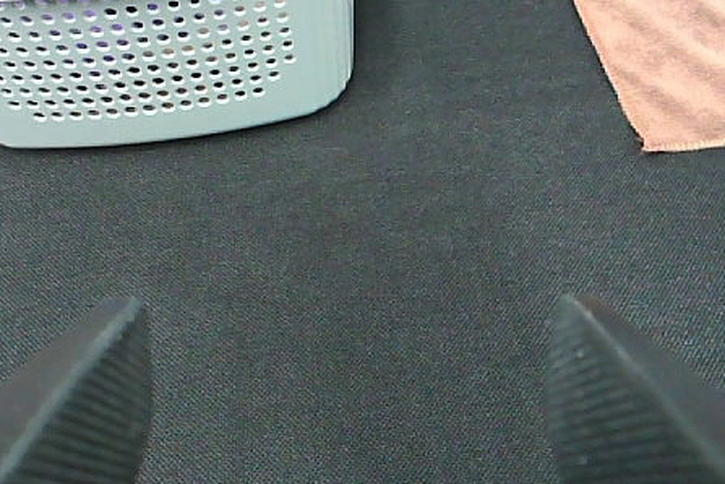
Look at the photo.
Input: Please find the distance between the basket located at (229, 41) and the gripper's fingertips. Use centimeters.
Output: 31.7 centimeters
